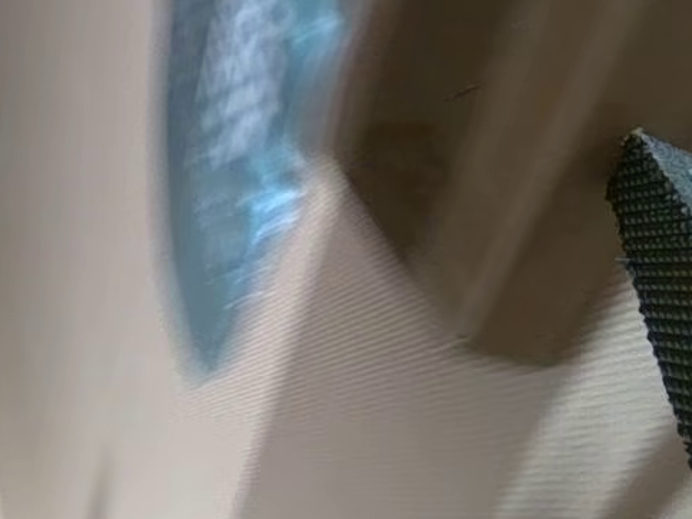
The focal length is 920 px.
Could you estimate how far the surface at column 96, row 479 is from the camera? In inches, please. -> 19.5 in
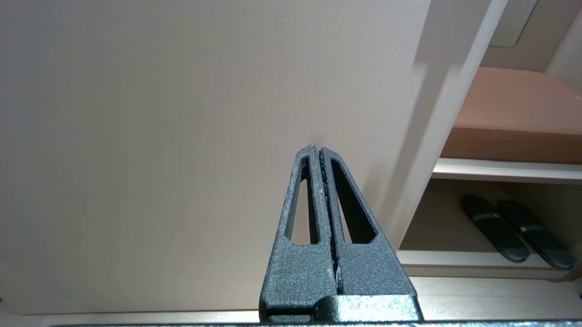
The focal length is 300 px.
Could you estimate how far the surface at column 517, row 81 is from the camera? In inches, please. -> 36.0 in
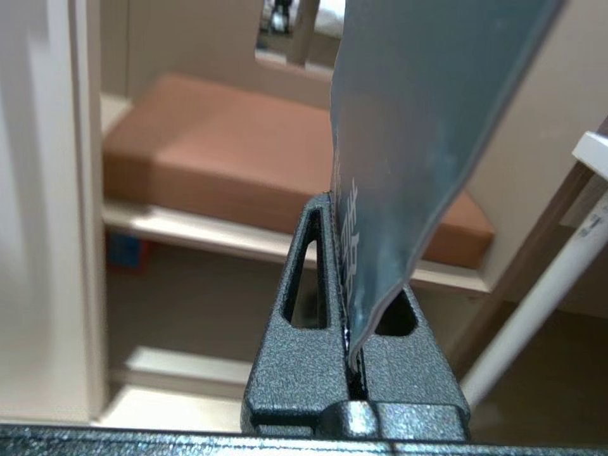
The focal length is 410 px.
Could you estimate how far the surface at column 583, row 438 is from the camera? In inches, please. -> 41.5 in
